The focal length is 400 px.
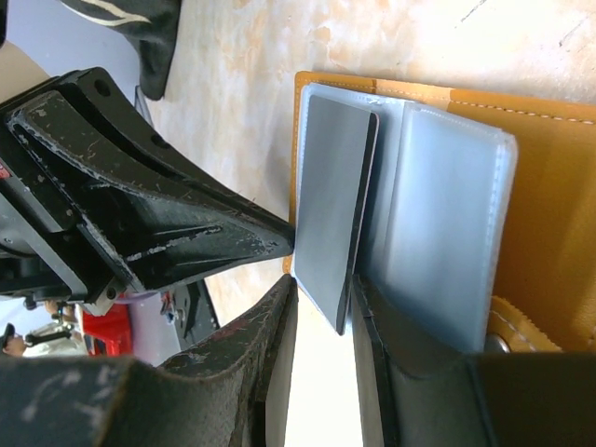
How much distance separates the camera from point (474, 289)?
0.302ft

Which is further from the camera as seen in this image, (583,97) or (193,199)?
(193,199)

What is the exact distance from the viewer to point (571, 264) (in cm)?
8.3

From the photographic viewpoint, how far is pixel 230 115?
291 mm

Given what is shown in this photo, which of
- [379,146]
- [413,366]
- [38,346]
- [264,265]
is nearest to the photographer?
[413,366]

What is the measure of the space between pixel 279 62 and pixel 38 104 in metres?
0.112

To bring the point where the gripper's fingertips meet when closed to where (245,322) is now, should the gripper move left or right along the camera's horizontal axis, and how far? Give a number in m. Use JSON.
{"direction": "left", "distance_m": 0.023}

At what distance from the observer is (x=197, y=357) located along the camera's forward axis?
77 mm

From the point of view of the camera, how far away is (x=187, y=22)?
0.376 metres

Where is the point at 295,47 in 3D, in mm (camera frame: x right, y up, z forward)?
(-1, 87, 201)

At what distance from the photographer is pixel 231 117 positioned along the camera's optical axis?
0.289 metres

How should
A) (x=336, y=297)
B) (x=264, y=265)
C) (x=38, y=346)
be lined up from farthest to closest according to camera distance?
(x=38, y=346) > (x=264, y=265) > (x=336, y=297)

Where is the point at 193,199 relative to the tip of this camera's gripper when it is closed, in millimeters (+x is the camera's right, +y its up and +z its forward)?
(-57, 32, 38)

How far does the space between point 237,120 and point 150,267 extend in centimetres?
12.0

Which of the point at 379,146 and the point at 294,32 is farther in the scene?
the point at 294,32

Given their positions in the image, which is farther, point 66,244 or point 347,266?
point 66,244

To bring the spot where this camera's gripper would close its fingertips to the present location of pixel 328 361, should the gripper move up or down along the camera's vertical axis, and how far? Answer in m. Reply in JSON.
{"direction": "down", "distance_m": 0.045}

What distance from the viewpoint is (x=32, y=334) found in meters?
2.568

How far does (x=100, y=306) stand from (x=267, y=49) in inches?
6.33

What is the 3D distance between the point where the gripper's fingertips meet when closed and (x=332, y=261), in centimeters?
1.2

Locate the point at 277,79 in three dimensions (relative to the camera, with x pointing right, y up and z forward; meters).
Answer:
(-0.011, 0.078, 0.222)

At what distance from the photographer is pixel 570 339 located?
0.084 metres

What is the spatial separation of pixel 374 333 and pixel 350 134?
0.245 feet

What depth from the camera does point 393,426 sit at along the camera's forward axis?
59 millimetres

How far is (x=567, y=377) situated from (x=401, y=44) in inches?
5.08

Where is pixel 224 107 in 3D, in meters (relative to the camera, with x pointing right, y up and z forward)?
(-0.052, 0.085, 0.300)

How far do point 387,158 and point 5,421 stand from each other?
4.44 inches
